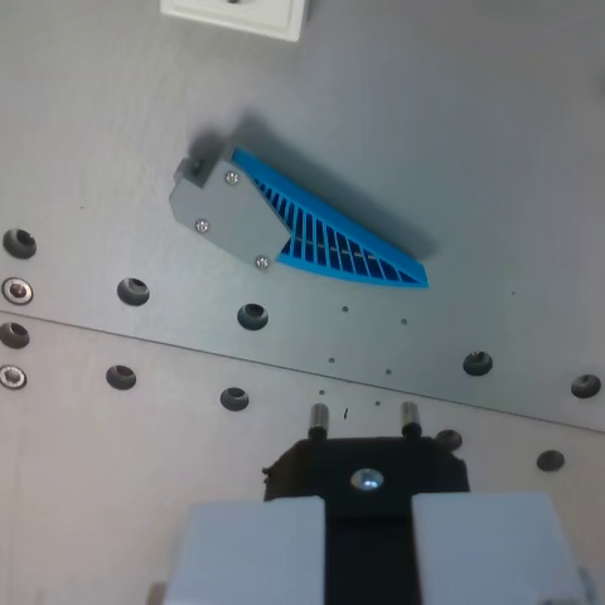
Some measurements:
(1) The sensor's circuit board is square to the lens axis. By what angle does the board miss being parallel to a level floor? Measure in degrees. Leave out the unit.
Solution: 26
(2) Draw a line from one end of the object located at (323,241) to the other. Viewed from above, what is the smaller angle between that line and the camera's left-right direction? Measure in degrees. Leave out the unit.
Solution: 32
